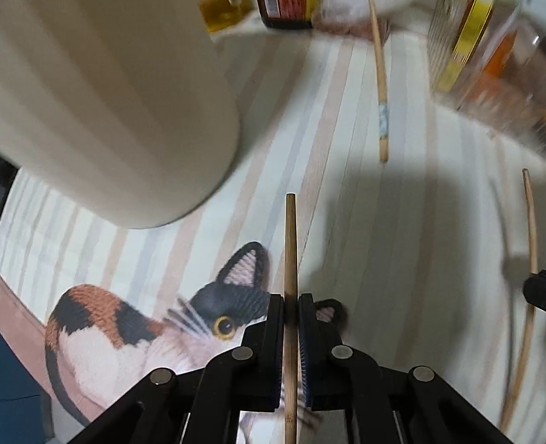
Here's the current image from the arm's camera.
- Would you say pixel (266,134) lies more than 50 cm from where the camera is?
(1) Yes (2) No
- (2) No
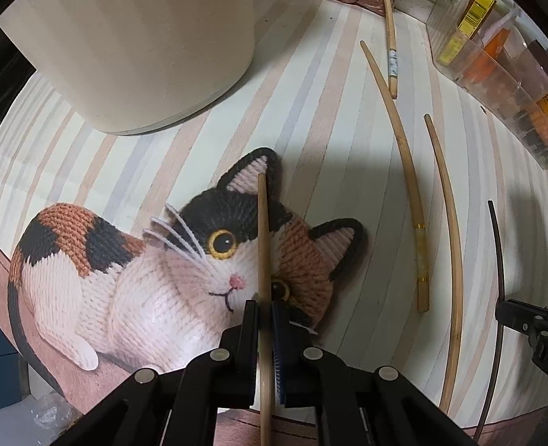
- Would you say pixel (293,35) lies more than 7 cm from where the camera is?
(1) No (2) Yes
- (2) Yes
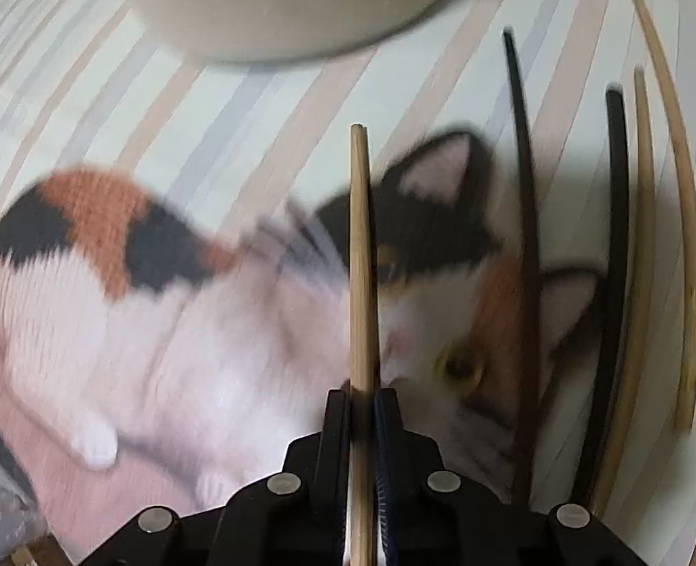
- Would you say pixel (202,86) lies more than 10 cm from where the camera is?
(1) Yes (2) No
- (1) Yes
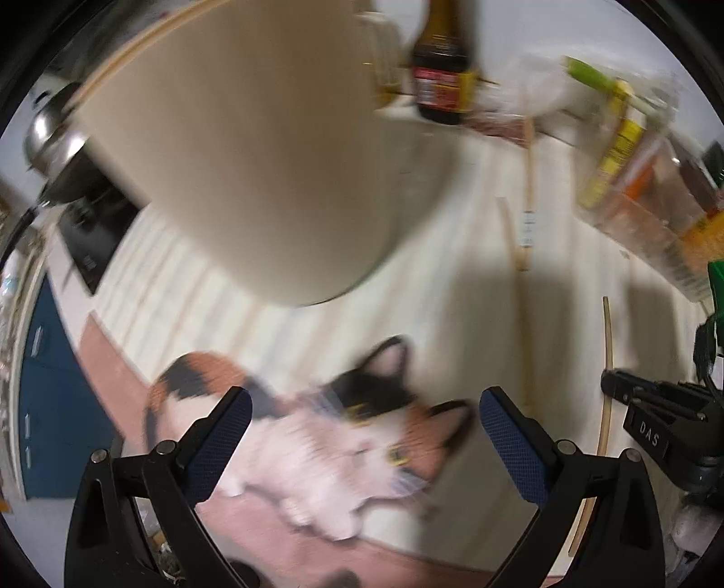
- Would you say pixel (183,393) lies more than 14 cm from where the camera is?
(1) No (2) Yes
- (2) Yes
